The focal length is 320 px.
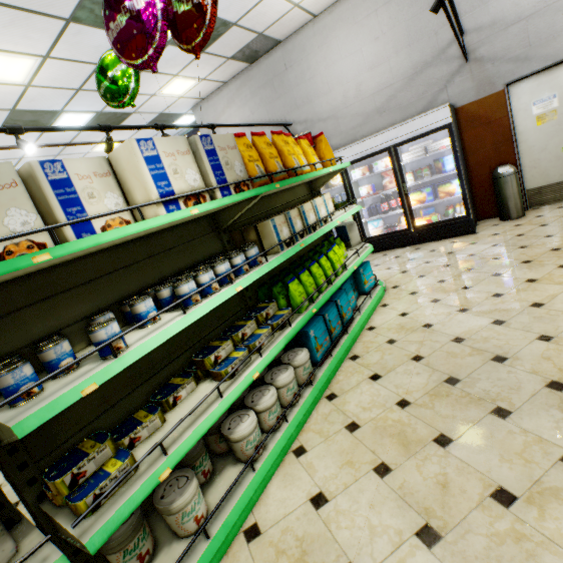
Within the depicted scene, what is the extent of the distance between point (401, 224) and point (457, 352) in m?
4.36

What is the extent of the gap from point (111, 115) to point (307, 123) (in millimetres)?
4738

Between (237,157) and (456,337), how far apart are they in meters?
2.61

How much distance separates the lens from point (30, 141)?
7.32m

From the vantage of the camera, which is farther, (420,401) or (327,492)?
(420,401)

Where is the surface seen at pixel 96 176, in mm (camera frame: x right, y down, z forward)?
(-1098, -620, 1849)

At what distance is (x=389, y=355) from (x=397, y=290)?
67.8 inches

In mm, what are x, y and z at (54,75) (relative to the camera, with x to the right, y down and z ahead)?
(-3882, -3516, 5288)

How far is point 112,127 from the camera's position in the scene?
4.00 meters

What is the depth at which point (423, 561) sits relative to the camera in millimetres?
1547

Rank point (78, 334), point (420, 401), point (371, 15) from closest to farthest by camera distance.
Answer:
point (78, 334), point (420, 401), point (371, 15)

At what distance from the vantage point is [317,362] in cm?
316

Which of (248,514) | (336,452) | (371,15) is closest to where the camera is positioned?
(248,514)

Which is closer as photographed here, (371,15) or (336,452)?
(336,452)

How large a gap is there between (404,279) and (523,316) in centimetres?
196

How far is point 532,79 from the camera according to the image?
5598 millimetres

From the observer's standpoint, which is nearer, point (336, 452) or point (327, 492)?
point (327, 492)

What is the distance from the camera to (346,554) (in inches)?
65.9

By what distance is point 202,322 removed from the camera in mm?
2712

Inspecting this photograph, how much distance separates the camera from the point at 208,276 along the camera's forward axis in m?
2.12

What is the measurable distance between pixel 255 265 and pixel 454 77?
19.8ft

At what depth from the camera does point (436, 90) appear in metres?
6.22

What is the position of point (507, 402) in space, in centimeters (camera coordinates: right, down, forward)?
(153, 82, 226)
